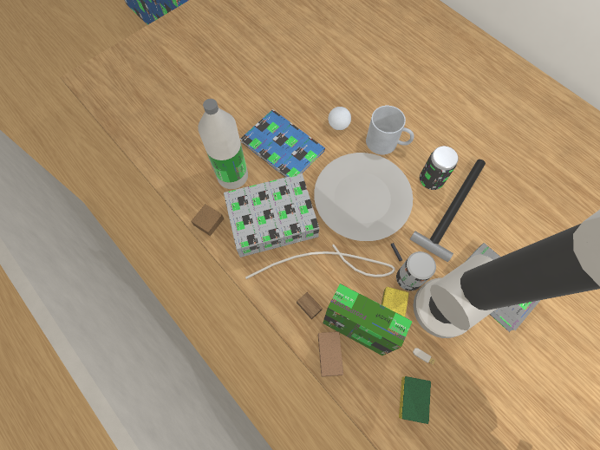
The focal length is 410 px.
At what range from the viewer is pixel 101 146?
1.903 meters

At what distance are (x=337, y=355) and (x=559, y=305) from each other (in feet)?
1.868

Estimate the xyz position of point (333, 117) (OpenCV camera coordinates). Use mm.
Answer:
(95, -306, 1166)

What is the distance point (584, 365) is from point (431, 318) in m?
0.372

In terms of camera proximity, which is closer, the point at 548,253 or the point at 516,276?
the point at 548,253

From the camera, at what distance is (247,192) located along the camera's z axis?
1.065m

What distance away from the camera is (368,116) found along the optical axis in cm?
123.4

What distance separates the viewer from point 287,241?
41.53 inches

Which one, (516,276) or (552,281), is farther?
(516,276)

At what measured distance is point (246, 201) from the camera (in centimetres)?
105.5

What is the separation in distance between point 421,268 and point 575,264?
44.1 centimetres

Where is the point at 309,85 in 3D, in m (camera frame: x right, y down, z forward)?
(0.028, -0.436, 1.279)

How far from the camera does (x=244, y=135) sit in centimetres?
119.1

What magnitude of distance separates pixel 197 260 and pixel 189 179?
24.23 inches

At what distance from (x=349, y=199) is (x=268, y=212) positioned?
23.6 cm

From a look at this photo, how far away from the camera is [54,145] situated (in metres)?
1.907

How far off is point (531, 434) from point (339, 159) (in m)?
0.801

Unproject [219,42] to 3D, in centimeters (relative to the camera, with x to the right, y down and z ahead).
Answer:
(-26.5, -60.4, 134.8)

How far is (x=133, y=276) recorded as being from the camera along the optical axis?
1530mm

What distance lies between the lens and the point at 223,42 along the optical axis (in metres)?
1.347
